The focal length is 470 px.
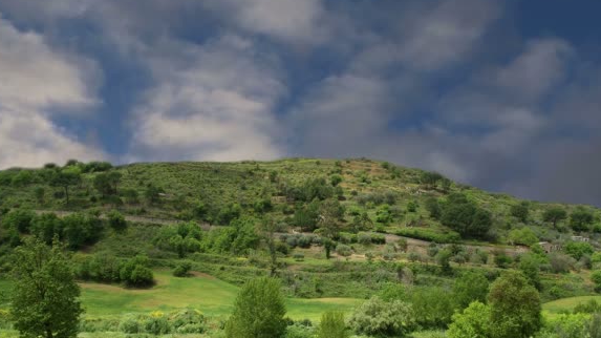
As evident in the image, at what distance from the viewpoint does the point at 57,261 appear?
109 feet

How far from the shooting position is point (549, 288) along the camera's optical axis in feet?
253

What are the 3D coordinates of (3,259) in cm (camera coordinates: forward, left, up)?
(6966, 4378, -1339)

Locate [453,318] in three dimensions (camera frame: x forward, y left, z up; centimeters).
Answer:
(4007, -1308, -1277)

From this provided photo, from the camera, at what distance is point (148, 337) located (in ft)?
136

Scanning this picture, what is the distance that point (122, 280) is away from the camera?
68603 millimetres

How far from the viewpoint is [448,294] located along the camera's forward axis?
56.6 metres

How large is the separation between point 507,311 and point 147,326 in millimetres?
32285

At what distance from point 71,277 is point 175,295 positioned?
32.7 m

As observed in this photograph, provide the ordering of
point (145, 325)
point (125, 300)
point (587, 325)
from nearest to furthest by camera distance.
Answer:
1. point (587, 325)
2. point (145, 325)
3. point (125, 300)

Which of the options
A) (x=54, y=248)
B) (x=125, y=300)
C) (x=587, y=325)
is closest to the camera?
(x=587, y=325)

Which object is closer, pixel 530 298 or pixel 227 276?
pixel 530 298

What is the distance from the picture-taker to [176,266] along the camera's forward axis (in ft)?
253

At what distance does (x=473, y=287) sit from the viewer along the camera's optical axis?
53997mm

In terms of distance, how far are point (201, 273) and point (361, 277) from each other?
26.2 m

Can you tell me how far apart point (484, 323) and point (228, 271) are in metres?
49.3

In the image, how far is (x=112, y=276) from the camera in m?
68.7

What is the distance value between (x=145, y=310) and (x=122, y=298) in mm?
6427

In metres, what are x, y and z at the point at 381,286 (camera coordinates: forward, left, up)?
(74.38, -12.80, -18.54)

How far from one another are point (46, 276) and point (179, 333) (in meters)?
16.4

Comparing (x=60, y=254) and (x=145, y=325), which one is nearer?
(x=60, y=254)

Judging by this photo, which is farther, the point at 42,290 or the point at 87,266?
the point at 87,266

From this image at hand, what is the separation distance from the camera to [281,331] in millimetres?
38914
